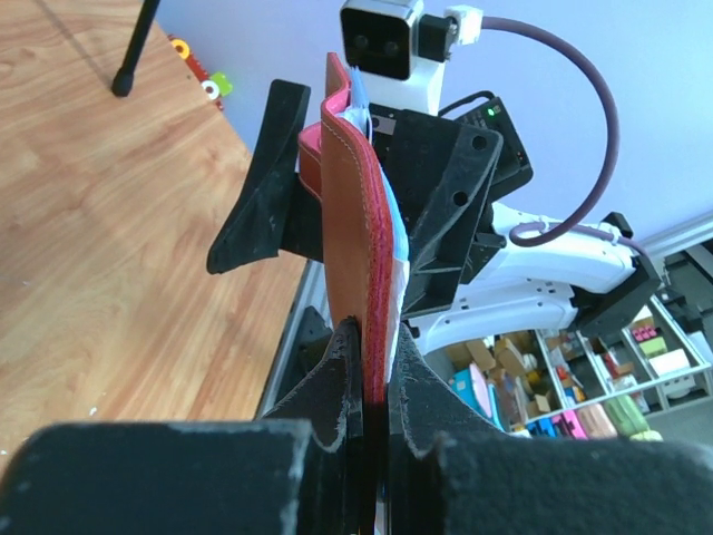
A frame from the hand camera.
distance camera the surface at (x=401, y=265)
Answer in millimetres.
Depth: 100mm.
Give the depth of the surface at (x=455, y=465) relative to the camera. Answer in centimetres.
The surface at (x=455, y=465) sits about 3.3cm away.
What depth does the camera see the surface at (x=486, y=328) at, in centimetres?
54.3cm, roughly.
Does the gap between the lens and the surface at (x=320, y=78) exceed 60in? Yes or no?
no
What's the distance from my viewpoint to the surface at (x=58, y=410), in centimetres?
Its depth is about 32.0cm.
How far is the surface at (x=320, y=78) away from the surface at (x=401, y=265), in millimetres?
Close to 692mm.
